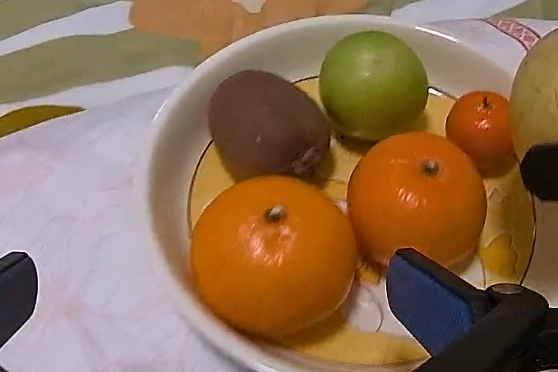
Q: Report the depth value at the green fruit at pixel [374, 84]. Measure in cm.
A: approximately 24.6 centimetres
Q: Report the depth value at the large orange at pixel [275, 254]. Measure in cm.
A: approximately 18.8 centimetres
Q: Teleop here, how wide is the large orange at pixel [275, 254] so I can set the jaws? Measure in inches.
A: approximately 2.3 inches
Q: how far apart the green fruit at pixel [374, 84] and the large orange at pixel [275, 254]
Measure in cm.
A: approximately 9.8 centimetres
